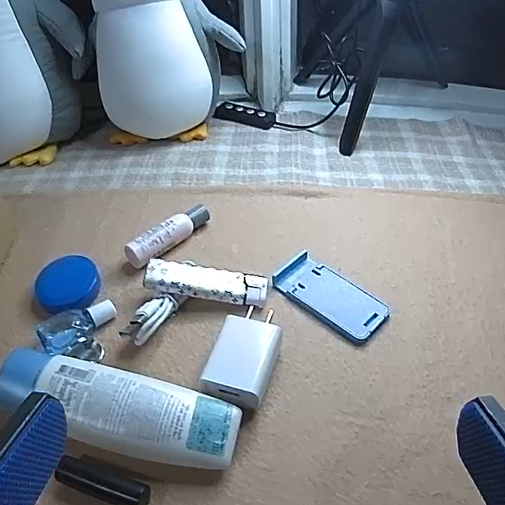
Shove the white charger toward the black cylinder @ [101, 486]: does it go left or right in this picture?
Left
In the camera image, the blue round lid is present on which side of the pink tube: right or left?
Left
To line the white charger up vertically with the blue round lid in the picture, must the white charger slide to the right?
No
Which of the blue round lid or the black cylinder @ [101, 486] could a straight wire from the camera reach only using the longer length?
The blue round lid
